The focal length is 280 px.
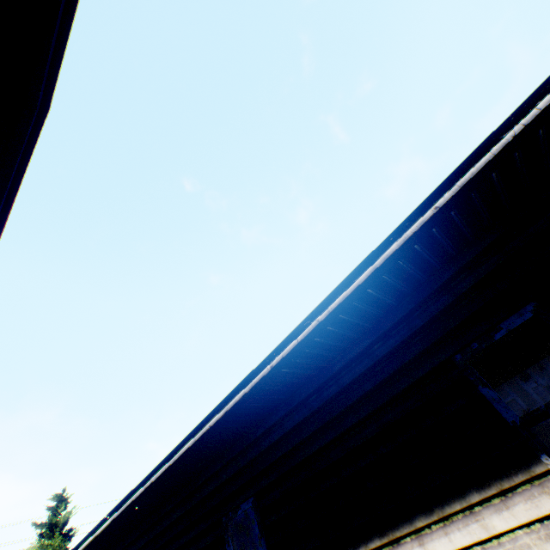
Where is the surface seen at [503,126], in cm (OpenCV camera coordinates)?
(195, -126, 235)

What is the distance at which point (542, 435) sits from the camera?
9211 mm

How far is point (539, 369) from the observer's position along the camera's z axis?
31.9 ft

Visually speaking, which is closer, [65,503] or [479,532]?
[479,532]

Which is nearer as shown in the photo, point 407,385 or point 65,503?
point 407,385

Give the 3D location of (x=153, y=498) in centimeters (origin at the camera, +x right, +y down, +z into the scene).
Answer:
(-263, 483, 595)

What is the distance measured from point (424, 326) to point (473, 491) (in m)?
1.71

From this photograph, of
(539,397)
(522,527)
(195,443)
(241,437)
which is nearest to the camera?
(522,527)

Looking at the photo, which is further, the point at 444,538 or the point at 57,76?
the point at 57,76

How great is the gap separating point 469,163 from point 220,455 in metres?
6.34

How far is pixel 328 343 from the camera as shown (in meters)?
3.96

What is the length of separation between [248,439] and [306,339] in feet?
10.0

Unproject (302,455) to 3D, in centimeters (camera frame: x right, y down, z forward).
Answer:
(42, 281, 427)

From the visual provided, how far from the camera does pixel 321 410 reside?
426 centimetres

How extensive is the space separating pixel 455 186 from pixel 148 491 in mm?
6827

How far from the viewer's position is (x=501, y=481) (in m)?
2.65

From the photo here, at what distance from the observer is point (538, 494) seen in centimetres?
246

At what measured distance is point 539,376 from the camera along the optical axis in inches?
381

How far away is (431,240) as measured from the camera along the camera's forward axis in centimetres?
314

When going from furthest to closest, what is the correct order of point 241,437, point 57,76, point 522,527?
1. point 241,437
2. point 57,76
3. point 522,527

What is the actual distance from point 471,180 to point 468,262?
4.19 feet

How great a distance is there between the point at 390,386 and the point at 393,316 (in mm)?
927

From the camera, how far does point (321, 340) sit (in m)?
3.84
